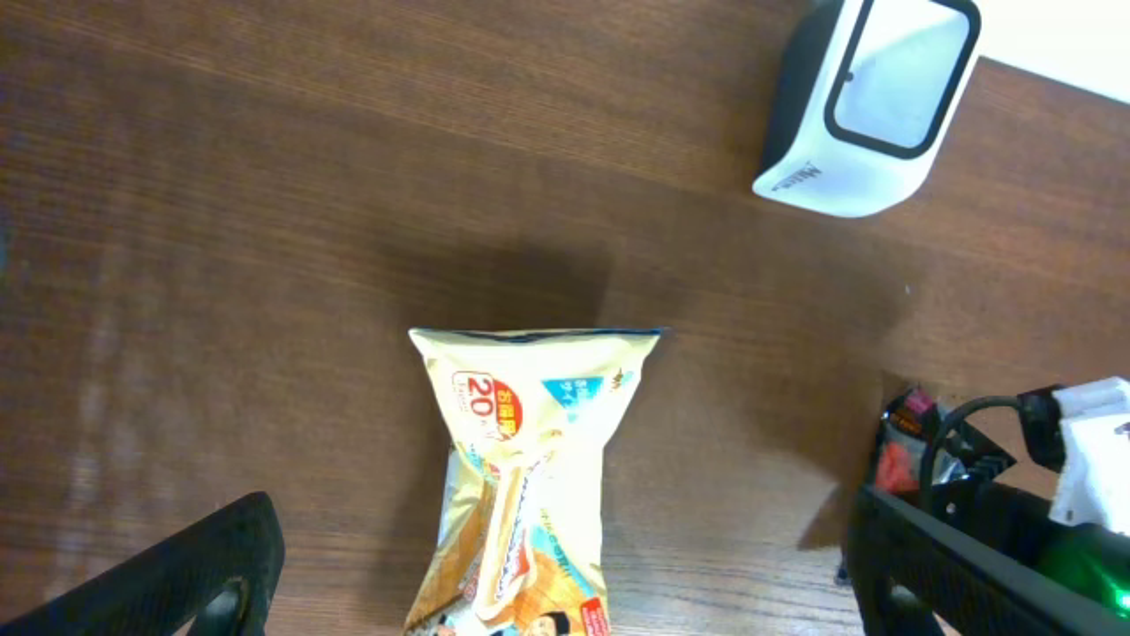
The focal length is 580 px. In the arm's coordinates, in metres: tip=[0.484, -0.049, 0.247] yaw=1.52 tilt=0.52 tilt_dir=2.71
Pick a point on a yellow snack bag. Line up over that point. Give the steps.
Yellow snack bag: pixel (535, 387)
Going straight down, the gripper lands at: (485, 398)
Error right in the image ≈ 0.026 m
Error up in the image ≈ 0.004 m
Image right, in the arm's axes = (cos(yaw), sin(yaw)) = (cos(1.52), sin(1.52)) = (0.051, 0.999)
Image up, in the arm's axes = (-sin(yaw), cos(yaw)) = (-0.999, 0.051)
Move = error right × image right + error up × image up = 0.026 × (0.051, 0.999) + 0.004 × (-0.999, 0.051) = (-0.003, 0.026) m
Target = tip + move = (0.484, -0.049) + (-0.003, 0.026) = (0.481, -0.023) m
Distance to move = √((-0.003)² + 0.026²) = 0.026 m
Lined up before moving (within 0.02 m)? 0.026 ≥ 0.02, so no
